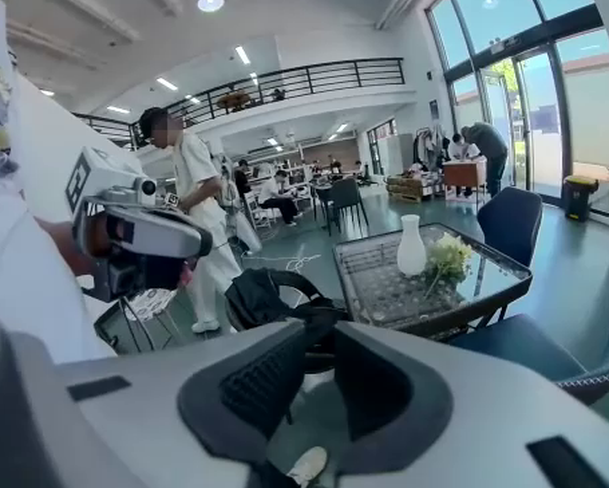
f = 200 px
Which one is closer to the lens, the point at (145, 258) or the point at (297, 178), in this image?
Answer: point at (145, 258)
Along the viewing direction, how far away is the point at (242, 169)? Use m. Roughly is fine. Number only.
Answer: 4.6
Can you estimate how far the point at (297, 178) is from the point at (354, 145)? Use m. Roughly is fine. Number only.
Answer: 2.5
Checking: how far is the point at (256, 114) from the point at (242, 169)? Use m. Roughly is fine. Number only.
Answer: 1.4
